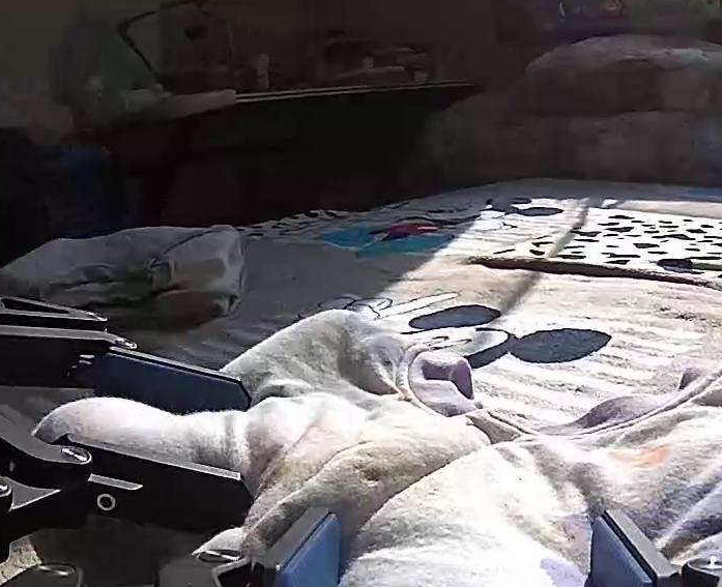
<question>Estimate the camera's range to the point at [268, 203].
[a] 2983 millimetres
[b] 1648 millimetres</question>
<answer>b</answer>
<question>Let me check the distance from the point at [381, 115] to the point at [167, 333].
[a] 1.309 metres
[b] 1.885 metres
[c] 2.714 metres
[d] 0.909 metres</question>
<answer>a</answer>
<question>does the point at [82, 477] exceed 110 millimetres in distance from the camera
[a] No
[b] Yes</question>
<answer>b</answer>
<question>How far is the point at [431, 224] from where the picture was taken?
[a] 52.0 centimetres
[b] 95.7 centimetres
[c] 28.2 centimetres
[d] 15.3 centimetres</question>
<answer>b</answer>
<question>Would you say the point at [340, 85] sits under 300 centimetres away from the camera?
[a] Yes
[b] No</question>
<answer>a</answer>
